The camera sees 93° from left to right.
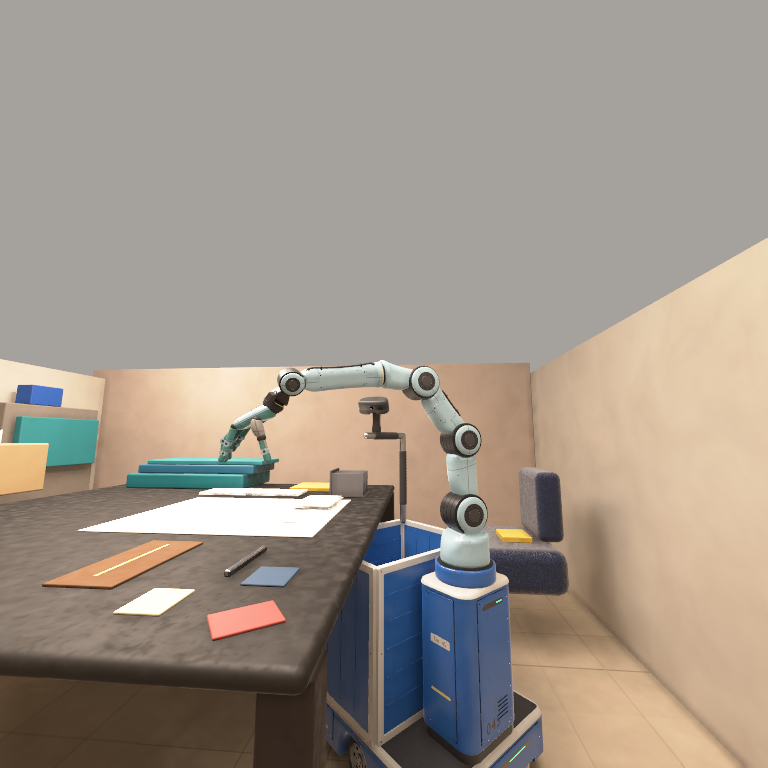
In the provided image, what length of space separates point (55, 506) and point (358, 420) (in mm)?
2211

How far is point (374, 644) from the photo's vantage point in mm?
1119

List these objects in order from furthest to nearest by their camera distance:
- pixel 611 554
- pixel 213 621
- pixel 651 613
pixel 611 554
pixel 651 613
pixel 213 621

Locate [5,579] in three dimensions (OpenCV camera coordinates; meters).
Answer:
(-0.945, 0.488, 0.903)

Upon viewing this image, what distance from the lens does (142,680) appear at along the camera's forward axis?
0.566 metres

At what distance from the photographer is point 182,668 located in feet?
1.861

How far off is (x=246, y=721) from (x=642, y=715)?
5.123 ft

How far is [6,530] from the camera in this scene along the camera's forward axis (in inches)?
54.15

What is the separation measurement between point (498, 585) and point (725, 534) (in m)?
0.853

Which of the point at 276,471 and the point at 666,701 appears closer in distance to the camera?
the point at 666,701

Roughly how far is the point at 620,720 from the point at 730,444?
1.149m

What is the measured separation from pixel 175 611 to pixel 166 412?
11.400 feet

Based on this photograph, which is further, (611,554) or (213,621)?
(611,554)

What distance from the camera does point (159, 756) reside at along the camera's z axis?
4.101 ft

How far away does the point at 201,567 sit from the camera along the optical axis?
0.987 metres

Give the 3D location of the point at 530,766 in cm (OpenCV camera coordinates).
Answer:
(49.2, 128.4, 121.4)

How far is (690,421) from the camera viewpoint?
1432mm

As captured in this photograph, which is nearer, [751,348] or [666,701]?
[751,348]

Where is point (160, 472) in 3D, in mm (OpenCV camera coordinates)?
(-1570, 622, 2541)

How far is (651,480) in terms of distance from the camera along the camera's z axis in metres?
1.675

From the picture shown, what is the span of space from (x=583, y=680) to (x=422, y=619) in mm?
1072

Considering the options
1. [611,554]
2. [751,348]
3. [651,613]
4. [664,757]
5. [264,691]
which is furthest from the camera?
[611,554]

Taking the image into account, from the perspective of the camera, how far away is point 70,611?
73.7cm
